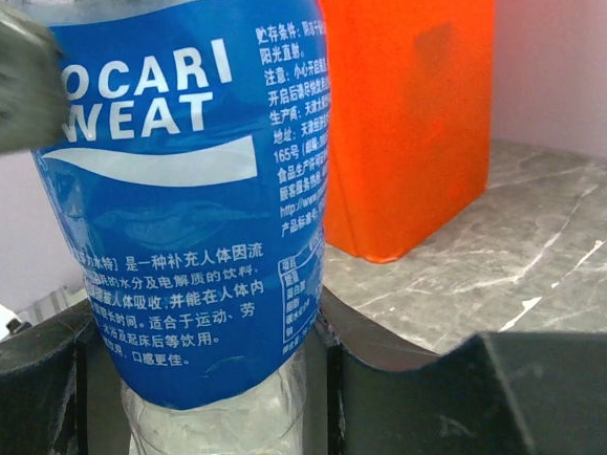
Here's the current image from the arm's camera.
**Question:** checking depth order, the tall orange plastic bin at (x=408, y=17) or the blue label at (x=186, y=171) nearer the camera? Reply in plain English.
**Answer:** It's the blue label.

**Question:** how wide would u say the blue label at (x=186, y=171) is
Reply in plain English.
**Answer:** Something like 4.9 cm.

**Question:** Judging from the image, how far is the blue label at (x=186, y=171) from the tall orange plastic bin at (x=408, y=17)? Reply in plain English.
**Answer:** ~45.5 cm

**Question:** I'd like the real length of the blue label at (x=186, y=171), please. Reply in plain English.
**Answer:** It measures roughly 7.2 cm.

